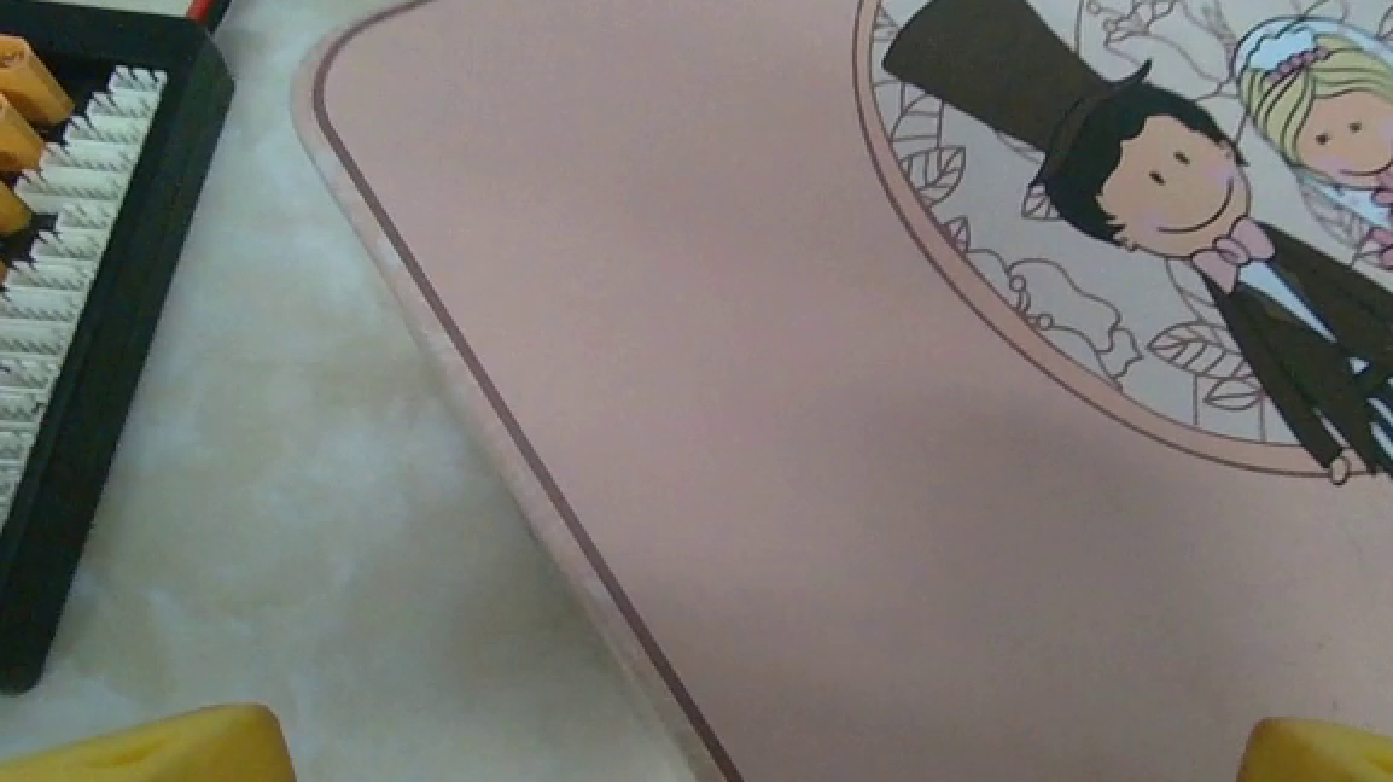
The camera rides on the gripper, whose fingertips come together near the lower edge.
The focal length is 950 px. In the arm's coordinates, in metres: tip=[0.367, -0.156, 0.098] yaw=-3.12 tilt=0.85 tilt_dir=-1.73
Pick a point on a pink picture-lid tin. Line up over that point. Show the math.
Pink picture-lid tin: pixel (725, 505)
Where the gripper would land: (770, 760)
Error right in the image ≈ -0.005 m
Error up in the image ≈ 0.027 m
Image right, in the arm's axes = (cos(yaw), sin(yaw)) = (cos(-3.12), sin(-3.12)) = (-1.000, -0.022)
Image up, in the arm's axes = (-sin(yaw), cos(yaw)) = (0.022, -1.000)
Move = error right * image right + error up * image up = -0.005 * (-1.000, -0.022) + 0.027 * (0.022, -1.000) = (0.006, -0.027) m
Target = tip + move = (0.367, -0.156) + (0.006, -0.027) = (0.373, -0.183) m
Distance to move = sqrt(0.006^2 + (-0.027)^2) = 0.028 m
Lined up to begin with (within 0.02 m)? 0.028 >= 0.02, so no
